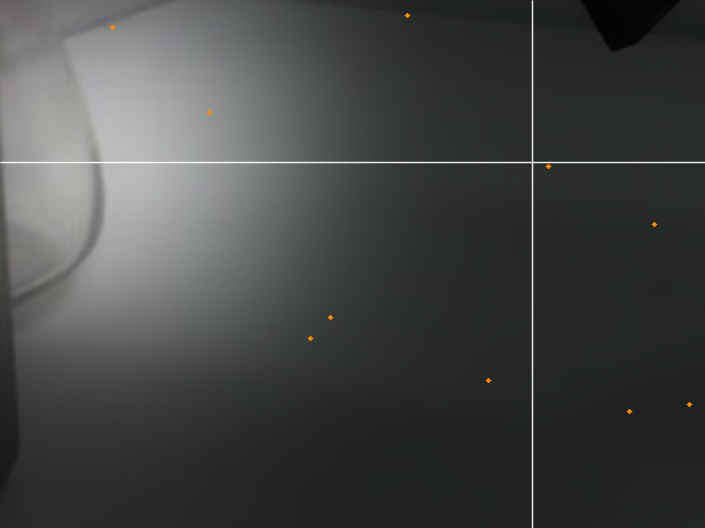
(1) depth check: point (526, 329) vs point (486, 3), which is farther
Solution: point (486, 3)
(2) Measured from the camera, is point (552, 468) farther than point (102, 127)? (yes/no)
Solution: no
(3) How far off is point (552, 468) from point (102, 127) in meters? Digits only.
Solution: 0.304
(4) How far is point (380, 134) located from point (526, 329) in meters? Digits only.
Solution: 0.188
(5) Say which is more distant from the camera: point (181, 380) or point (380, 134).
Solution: point (380, 134)
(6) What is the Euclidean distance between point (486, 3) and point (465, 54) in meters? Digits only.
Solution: 0.092
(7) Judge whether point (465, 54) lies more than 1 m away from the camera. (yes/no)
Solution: no
